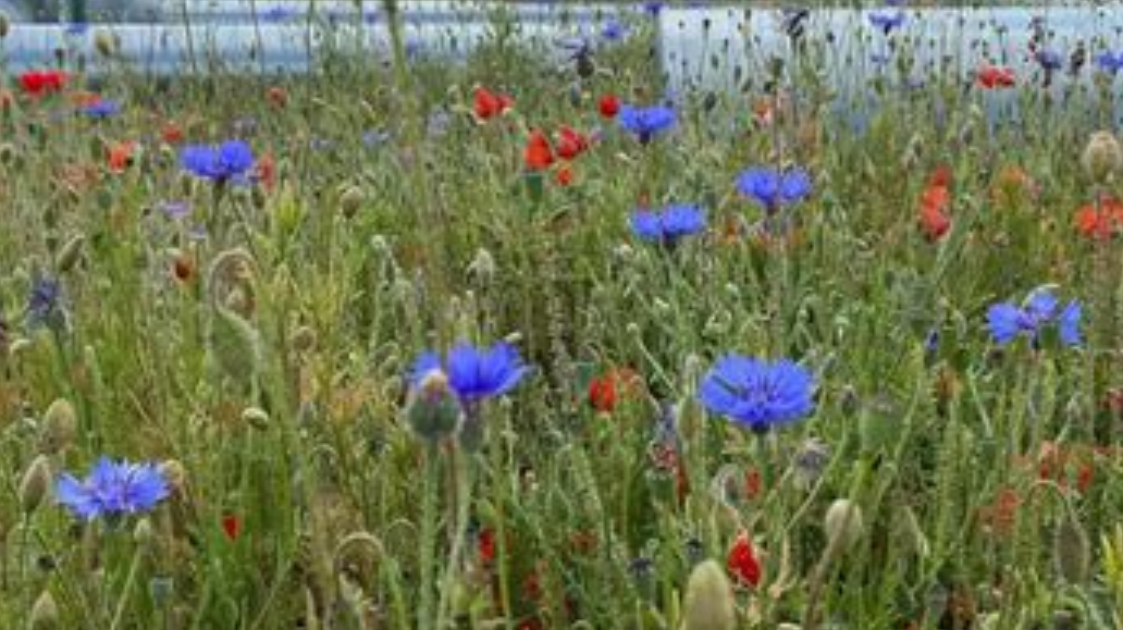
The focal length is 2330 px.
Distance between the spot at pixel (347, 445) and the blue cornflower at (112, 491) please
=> 0.163 meters.
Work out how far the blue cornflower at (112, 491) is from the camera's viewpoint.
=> 0.701 meters.
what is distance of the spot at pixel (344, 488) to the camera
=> 0.860 meters.
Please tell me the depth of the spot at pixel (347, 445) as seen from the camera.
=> 0.855 meters.
